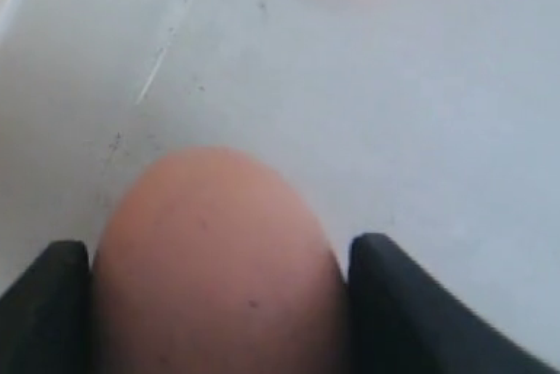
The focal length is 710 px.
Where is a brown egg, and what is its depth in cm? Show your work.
Pixel: (221, 357)
Opposite edges: (95, 309), (345, 309)
Apparent size = 345 - 95 = 250 px
Real size: about 3.7 cm
Depth = focal length * real size / apparent size = 710 * 3.7 / 250 = 10.5 cm
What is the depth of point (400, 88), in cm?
14.5
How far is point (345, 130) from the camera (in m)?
0.146
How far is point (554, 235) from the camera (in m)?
0.136
